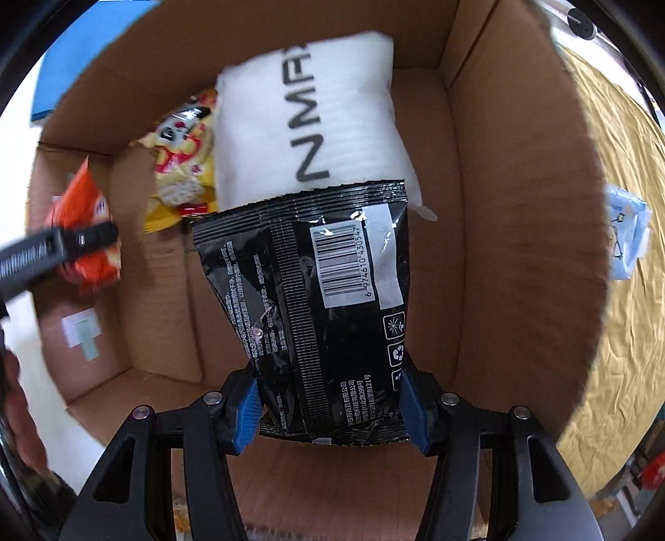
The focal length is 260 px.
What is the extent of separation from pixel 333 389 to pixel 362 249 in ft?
0.17

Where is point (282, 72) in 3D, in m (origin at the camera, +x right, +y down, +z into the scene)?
(-0.022, -0.096, 0.086)

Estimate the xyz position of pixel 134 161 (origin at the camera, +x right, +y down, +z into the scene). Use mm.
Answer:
(-190, -118, 173)

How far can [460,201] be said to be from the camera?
139mm

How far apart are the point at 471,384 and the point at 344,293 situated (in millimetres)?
103

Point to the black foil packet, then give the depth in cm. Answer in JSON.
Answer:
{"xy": [316, 300], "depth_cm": 8.4}

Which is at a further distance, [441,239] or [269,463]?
[441,239]

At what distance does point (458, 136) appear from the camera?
0.12m

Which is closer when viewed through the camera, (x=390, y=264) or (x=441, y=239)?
(x=390, y=264)

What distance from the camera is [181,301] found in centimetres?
19.0

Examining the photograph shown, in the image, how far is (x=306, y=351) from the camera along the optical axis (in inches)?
3.47

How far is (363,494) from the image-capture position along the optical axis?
0.09m

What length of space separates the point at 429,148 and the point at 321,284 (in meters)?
0.12

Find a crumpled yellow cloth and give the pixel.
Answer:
(624, 333)

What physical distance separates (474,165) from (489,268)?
0.05m

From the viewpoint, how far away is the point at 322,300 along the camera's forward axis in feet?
0.28

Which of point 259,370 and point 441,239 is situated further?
point 441,239

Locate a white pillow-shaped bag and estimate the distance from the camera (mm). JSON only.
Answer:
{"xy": [324, 125], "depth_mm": 90}

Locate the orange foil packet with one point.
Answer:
(80, 201)

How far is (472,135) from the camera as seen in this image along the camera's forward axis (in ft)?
0.33

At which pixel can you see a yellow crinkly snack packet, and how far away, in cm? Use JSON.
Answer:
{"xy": [183, 167], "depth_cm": 13.1}

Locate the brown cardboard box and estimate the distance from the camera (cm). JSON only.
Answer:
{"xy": [491, 233], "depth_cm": 10.1}

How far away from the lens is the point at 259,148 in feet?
0.33
